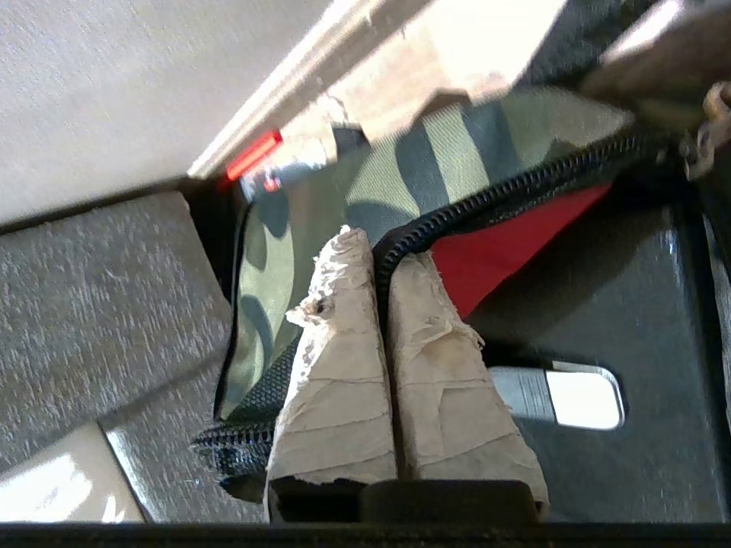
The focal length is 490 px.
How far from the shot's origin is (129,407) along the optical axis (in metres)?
0.628

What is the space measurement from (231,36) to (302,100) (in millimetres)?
179

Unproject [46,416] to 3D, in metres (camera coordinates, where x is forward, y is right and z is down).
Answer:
(0.549, -0.371, 0.167)

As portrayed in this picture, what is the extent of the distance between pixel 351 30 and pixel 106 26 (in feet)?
0.608

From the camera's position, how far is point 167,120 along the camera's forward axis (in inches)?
17.52

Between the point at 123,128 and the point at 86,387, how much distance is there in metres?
0.334

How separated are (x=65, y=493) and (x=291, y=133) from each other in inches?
20.48

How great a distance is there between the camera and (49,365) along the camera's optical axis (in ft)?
1.826

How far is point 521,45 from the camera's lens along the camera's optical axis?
339 mm

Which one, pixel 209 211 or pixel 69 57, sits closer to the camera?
pixel 69 57

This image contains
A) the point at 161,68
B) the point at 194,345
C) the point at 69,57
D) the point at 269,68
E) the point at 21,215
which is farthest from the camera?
the point at 194,345

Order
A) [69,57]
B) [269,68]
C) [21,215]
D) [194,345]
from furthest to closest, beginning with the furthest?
[194,345]
[21,215]
[269,68]
[69,57]

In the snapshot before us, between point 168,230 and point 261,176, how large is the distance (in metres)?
0.146

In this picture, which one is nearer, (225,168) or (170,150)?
(170,150)

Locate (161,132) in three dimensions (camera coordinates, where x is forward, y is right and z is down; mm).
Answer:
(472, -200, -138)

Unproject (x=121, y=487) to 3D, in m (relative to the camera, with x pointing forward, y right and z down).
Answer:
(0.618, -0.317, 0.278)

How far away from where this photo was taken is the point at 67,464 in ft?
1.928

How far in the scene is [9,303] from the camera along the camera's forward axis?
54.2 cm

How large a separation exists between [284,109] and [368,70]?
115mm

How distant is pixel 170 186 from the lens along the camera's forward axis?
0.680 m

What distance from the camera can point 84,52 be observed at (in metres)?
0.274

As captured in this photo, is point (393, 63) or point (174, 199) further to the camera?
point (174, 199)

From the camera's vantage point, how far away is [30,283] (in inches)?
21.91
